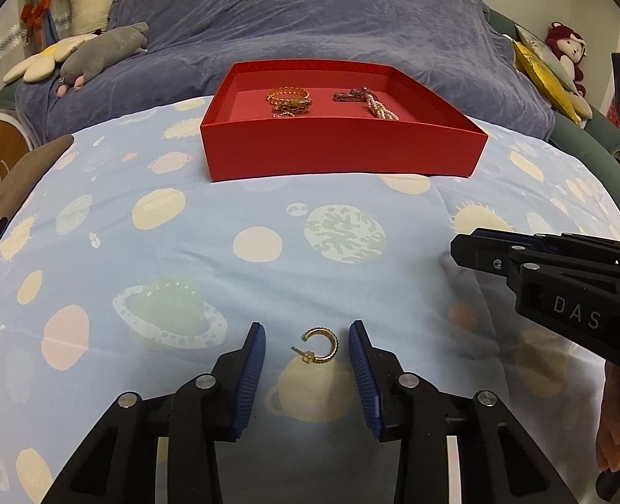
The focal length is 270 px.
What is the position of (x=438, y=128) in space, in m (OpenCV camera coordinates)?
(0.103, -0.099, 0.182)

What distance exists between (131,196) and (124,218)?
0.027m

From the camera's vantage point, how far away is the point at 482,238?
0.123 metres

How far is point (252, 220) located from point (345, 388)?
116 mm

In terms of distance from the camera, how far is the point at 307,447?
92 millimetres

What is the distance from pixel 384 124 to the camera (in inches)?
7.00

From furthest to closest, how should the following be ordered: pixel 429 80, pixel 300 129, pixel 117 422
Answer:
1. pixel 429 80
2. pixel 300 129
3. pixel 117 422

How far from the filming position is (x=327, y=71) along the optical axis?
0.336 meters

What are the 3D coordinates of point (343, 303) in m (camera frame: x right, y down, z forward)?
(0.017, 0.027, 0.139)

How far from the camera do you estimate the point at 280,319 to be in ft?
0.430

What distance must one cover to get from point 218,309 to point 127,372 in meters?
0.062

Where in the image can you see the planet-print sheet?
(134,241)

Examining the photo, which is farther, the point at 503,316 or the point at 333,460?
the point at 503,316

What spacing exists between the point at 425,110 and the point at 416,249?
8.72 inches

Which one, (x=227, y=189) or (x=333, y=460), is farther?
(x=227, y=189)

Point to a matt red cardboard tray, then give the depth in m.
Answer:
(343,155), 0.197 m

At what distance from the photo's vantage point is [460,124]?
22.3 centimetres

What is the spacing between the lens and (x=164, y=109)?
0.306m

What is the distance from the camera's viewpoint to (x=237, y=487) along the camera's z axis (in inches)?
3.05
